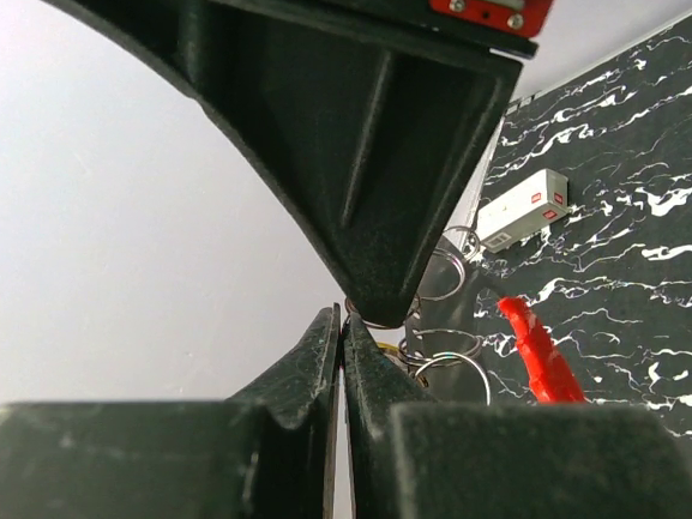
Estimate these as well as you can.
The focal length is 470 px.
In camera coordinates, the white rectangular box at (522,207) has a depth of fifty-five centimetres.
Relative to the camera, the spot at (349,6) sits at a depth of eight centimetres.
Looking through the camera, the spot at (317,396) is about eight centimetres away.
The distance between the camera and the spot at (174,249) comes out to fifty-six centimetres.
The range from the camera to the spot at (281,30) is nine centimetres.
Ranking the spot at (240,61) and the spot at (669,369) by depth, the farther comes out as the spot at (669,369).
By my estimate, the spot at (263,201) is sixty-one centimetres from the camera.
